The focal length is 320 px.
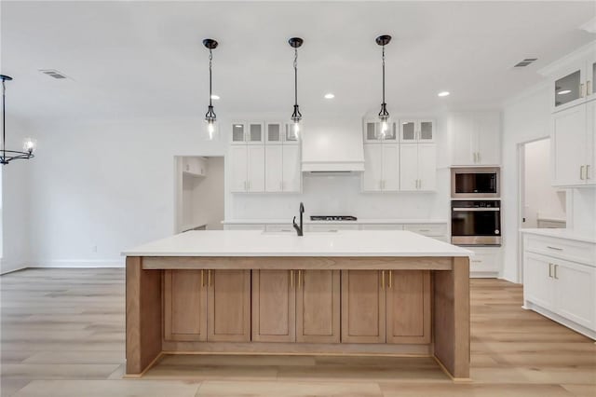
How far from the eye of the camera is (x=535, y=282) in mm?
3443

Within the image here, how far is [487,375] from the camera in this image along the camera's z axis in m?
2.24

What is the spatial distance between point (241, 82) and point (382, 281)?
2807 mm

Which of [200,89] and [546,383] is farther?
[200,89]

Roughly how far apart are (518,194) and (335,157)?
2.67m

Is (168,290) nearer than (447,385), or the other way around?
(447,385)

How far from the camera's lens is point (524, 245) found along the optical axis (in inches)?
143

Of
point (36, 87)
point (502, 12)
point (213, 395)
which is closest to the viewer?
point (213, 395)

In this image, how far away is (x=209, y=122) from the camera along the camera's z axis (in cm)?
280

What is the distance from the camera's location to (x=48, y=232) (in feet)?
18.8

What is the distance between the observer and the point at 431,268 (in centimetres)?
219

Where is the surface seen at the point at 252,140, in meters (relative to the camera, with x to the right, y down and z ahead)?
(-0.75, -0.96, 5.35)

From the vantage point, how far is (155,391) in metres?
2.06

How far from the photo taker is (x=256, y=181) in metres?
5.32

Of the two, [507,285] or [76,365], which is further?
[507,285]

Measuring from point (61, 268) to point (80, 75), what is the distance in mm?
3631

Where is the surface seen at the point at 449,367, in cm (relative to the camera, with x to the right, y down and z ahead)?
(105, 117, 224)

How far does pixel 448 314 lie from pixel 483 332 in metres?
1.05

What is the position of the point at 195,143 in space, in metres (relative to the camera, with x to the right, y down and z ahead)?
(-1.79, -0.96, 5.62)

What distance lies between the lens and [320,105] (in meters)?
4.84

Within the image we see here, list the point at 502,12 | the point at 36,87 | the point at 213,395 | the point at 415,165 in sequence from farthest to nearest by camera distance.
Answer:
the point at 415,165 → the point at 36,87 → the point at 502,12 → the point at 213,395

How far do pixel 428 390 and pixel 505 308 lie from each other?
82.7 inches

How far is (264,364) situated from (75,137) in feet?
17.9
